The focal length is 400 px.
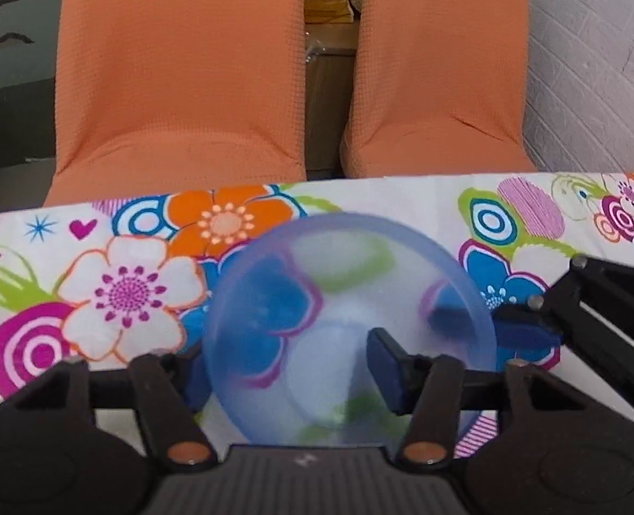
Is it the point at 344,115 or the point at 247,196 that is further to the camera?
the point at 344,115

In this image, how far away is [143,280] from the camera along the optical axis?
6.82 inches

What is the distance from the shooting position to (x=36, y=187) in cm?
102.5

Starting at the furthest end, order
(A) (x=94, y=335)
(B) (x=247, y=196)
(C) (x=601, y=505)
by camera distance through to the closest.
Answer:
1. (B) (x=247, y=196)
2. (A) (x=94, y=335)
3. (C) (x=601, y=505)

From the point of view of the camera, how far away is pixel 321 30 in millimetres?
819

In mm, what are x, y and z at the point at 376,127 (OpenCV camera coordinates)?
(100, -215, 639)

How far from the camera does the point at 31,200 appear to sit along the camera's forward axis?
996mm

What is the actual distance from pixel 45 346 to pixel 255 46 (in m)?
0.48

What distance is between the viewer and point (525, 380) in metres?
0.08

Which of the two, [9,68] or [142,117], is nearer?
[142,117]

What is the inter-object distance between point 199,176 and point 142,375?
48.5 cm

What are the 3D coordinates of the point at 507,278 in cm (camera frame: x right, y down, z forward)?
(10.8, 1.3, 21.1)

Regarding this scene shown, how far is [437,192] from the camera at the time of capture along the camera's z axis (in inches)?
9.46

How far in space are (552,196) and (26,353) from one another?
13.49 inches

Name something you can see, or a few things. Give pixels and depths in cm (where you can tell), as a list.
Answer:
- white brick wall (621, 14): 50.1 cm
- translucent blue bowl (340, 311)
- flowered tablecloth (27, 311): 15.1 cm

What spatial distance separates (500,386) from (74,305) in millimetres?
170

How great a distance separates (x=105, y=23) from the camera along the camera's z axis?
42.7 cm

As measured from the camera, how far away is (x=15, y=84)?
0.87m
